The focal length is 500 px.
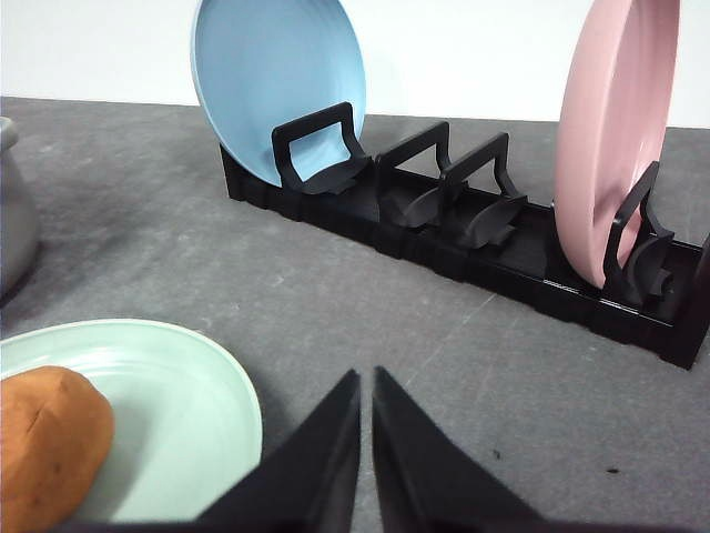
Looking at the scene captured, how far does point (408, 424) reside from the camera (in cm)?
9.5

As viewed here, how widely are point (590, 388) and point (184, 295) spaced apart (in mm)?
270

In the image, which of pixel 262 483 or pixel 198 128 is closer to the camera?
pixel 262 483

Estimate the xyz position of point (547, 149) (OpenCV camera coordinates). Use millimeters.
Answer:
(214, -135, 590)

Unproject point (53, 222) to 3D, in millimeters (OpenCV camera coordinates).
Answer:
(-280, -38, 454)

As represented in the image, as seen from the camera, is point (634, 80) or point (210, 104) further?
point (210, 104)

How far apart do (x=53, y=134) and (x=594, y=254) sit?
678mm

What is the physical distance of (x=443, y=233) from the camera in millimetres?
368

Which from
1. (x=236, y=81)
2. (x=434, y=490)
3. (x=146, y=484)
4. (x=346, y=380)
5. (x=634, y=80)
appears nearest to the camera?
(x=434, y=490)

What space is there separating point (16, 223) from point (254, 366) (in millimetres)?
197

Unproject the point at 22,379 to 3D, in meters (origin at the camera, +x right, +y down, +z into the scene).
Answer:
(-0.146, 0.049, 0.215)

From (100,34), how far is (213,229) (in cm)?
50.1

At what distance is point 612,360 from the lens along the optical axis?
0.979ft

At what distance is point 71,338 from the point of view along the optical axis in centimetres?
28.9

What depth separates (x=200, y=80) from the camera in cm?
39.6

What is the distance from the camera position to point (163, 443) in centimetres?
24.8

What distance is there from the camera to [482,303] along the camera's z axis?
13.66 inches

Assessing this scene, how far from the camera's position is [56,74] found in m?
0.793

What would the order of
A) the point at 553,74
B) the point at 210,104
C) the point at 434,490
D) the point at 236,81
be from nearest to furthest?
1. the point at 434,490
2. the point at 210,104
3. the point at 236,81
4. the point at 553,74

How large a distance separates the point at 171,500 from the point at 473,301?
0.219m

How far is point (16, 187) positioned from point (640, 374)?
408 mm

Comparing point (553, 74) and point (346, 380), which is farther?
point (553, 74)

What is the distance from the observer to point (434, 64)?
0.664 m
